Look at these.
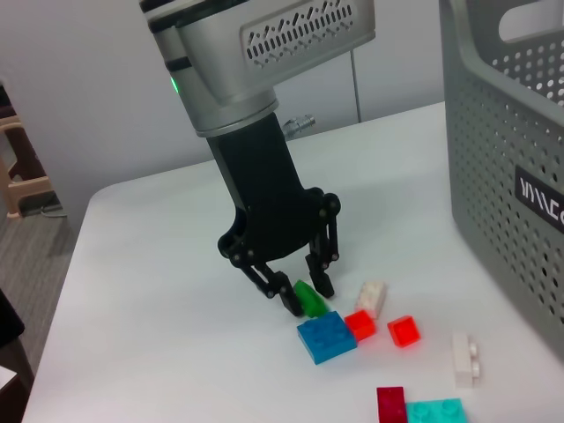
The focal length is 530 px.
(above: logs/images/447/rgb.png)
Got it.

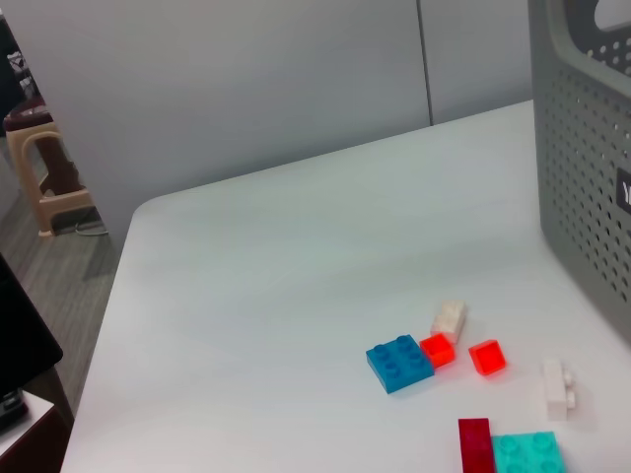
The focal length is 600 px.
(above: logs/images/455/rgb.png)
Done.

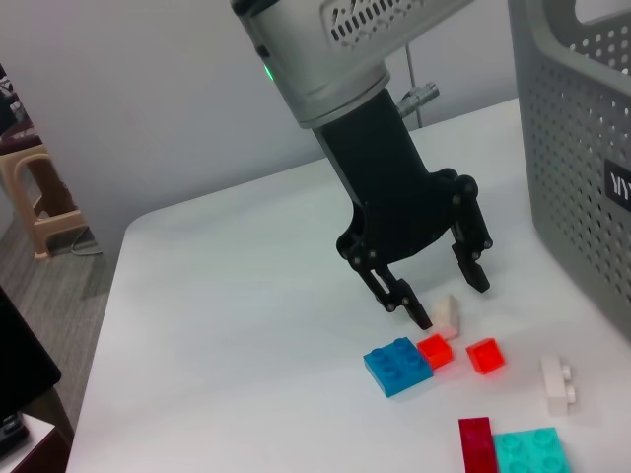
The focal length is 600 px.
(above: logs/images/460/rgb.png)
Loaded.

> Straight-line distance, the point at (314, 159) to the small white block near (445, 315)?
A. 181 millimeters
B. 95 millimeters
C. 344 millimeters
C.
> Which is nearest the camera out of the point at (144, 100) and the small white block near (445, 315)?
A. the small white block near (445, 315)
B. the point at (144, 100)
A.
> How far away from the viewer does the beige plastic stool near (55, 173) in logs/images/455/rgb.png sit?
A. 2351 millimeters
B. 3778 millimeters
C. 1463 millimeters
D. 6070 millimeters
A.
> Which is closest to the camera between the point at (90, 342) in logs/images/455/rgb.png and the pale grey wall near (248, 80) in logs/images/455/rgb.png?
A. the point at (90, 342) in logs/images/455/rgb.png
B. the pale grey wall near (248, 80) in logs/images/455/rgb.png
B.
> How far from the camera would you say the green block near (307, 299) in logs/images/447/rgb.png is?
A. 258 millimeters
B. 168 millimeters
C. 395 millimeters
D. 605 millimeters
C.
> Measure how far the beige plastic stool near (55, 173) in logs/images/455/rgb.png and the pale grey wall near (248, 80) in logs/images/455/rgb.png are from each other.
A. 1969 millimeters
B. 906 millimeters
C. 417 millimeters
A.
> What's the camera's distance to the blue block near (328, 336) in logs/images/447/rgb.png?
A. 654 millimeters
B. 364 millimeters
B.
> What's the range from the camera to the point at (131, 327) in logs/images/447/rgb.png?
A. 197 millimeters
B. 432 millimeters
B.
